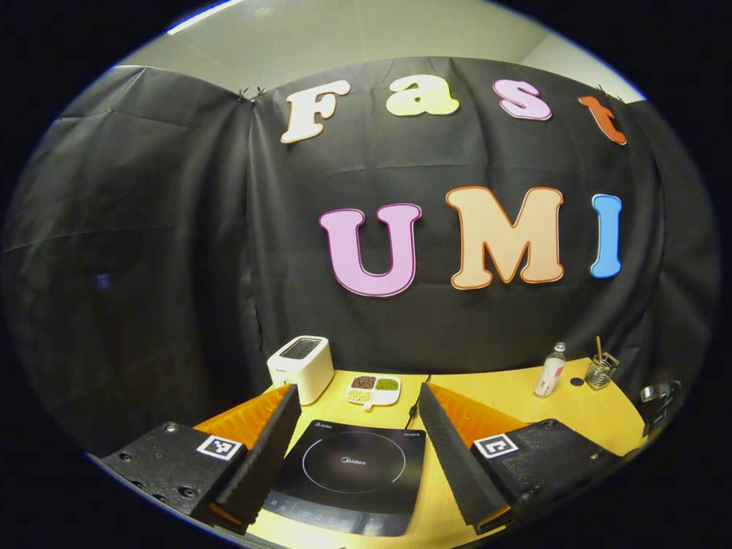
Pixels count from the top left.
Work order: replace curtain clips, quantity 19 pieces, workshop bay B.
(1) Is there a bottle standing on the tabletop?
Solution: Yes, there is.
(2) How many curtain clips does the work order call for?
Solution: 19 pieces
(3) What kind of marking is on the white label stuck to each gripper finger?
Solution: A black-and-white square tag pattern
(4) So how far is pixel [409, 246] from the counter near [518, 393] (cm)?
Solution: 55.6
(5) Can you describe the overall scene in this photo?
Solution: A fisheye view shows two black and orange gripper fingers reaching over a light wooden table with kitchen-style items on it. Behind the table hangs a black curtain decorated with big colourful letters.
